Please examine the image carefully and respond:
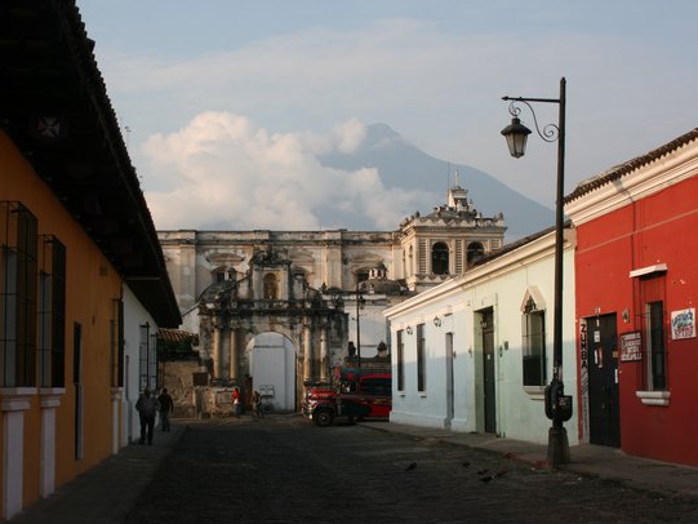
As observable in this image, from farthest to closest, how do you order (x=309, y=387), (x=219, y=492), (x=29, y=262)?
(x=309, y=387) > (x=219, y=492) > (x=29, y=262)

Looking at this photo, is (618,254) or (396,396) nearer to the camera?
(618,254)

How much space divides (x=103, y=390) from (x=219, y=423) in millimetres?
26201

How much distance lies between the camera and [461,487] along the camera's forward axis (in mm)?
16075

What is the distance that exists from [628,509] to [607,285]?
775cm

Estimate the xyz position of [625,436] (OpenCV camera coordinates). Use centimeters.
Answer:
(425, 269, 1925)

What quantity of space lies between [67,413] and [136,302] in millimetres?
14975

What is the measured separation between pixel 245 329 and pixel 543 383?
1516 inches

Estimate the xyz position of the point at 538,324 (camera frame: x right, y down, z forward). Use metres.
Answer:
(3.72, 1.23, 24.51)

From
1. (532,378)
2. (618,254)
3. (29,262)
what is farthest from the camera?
(532,378)

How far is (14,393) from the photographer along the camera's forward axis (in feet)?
35.9

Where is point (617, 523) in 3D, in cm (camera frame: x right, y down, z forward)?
(247, 241, 1151)

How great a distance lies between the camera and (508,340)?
26.5 metres

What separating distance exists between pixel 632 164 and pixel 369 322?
51.7 meters

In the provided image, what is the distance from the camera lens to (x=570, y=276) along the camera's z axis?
22053mm

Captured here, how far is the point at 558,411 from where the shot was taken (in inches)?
714

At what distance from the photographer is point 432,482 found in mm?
17040

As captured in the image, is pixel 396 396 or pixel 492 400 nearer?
pixel 492 400

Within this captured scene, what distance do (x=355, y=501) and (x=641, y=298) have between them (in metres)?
6.21

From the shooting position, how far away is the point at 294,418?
5374 cm

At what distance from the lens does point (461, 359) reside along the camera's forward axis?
103 feet

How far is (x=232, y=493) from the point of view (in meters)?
15.6

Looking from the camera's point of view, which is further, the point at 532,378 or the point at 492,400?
the point at 492,400
